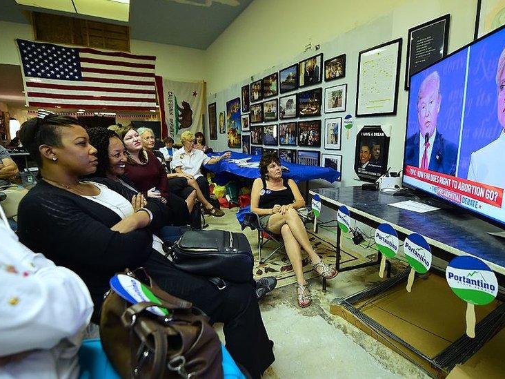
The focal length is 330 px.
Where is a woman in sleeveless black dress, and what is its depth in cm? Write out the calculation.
Location: (286, 221)
Endpoints: (261, 159), (310, 302)
Apparent span = √((310 − 261)² + (302 − 159)²) = 151 px
Real span ≈ 114.5 cm
Distance = focal length × real span ÷ apparent span = 330 × 114.5 ÷ 151 = 250.2 cm
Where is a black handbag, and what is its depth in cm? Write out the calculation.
Location: (214, 255)
Endpoints: (172, 248), (252, 261)
Apparent span = √((252 − 172)² + (261 − 248)²) = 81 px
Real span ≈ 33.9 cm
Distance = focal length × real span ÷ apparent span = 330 × 33.9 ÷ 81 = 138.1 cm
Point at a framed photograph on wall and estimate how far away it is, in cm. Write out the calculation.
Location: (379, 79)
Endpoints: (372, 115), (386, 42)
Apparent span = √((386 − 372)² + (115 − 42)²) = 74 px
Real span ≈ 58.5 cm
Distance = focal length × real span ÷ apparent span = 330 × 58.5 ÷ 74 = 260.9 cm
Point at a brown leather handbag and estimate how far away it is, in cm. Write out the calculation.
Location: (159, 337)
Endpoints: (101, 316), (221, 360)
Apparent span = √((221 − 101)² + (360 − 316)²) = 128 px
Real span ≈ 34.5 cm
Distance = focal length × real span ÷ apparent span = 330 × 34.5 ÷ 128 = 88.9 cm
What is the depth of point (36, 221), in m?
1.118
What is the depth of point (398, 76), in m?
2.402
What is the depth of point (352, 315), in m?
1.816
